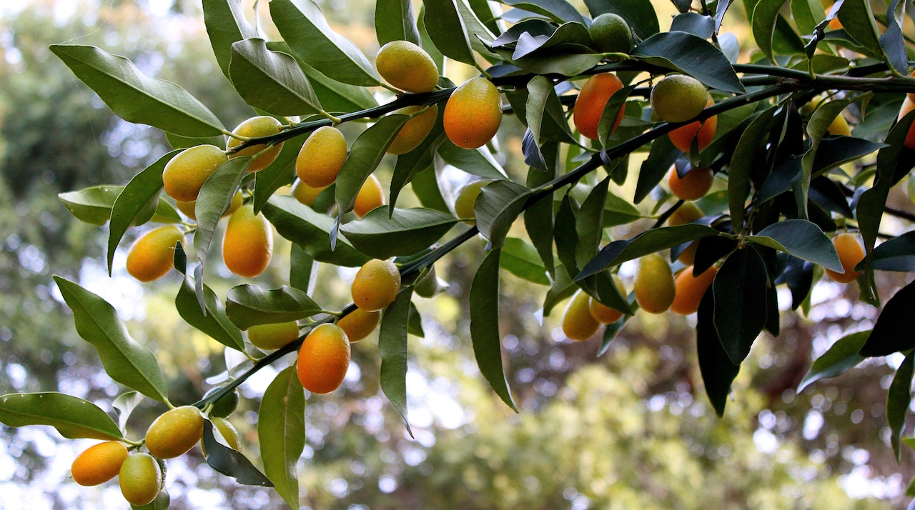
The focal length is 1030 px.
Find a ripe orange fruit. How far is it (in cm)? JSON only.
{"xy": [323, 359], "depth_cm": 47.2}
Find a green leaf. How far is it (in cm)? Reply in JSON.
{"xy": [138, 93], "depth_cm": 44.0}
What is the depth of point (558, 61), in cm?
43.0
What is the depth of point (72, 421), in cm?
46.5
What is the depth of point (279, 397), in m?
0.501
